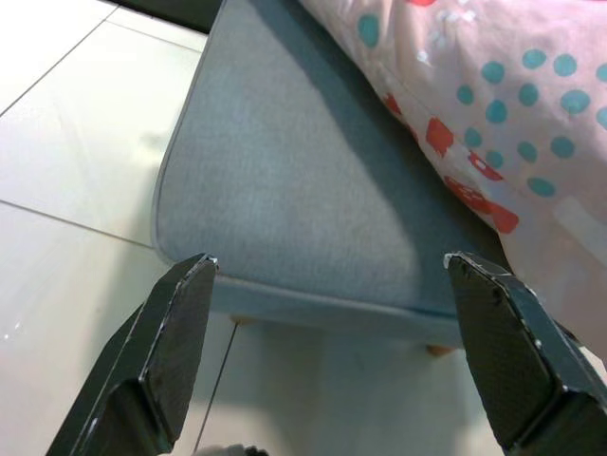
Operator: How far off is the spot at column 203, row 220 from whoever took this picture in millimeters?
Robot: It's about 330 millimetres away.
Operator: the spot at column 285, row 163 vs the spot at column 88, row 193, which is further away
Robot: the spot at column 88, row 193
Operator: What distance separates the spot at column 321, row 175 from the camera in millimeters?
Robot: Depth: 357 millimetres.
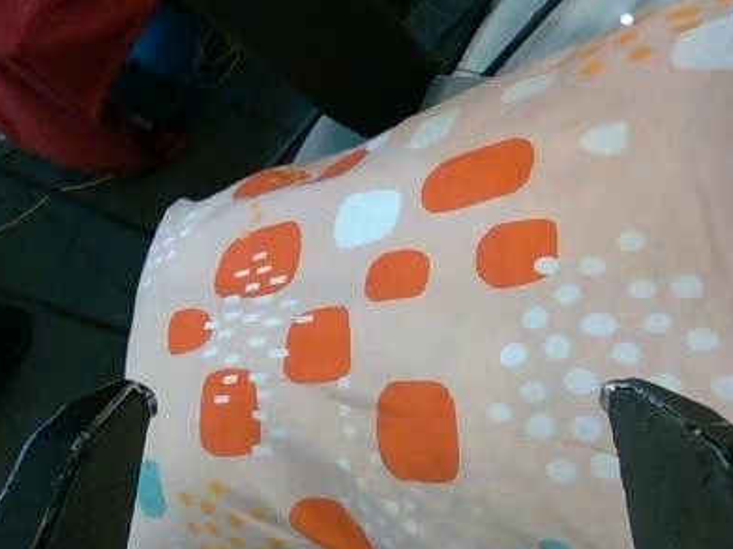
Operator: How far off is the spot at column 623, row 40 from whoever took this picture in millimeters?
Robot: It's about 534 millimetres away.
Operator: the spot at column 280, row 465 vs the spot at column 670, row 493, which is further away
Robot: the spot at column 280, row 465
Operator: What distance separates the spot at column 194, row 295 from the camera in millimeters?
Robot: Depth: 671 millimetres.
